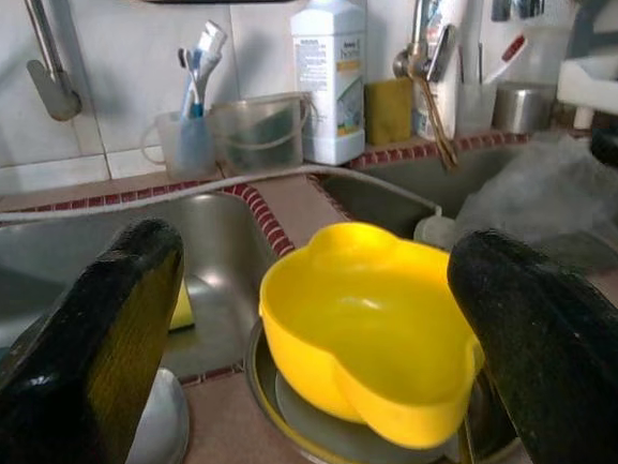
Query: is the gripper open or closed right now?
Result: it's open, with the two dark fingers spread wide apart.
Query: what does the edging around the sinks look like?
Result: a strip of small dark red tiles
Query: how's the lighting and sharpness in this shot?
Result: it's a bit dim and slightly soft, but the main things are still easy to make out.
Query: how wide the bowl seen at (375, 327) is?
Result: 101 mm
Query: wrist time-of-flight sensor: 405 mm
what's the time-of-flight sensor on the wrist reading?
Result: 405 mm
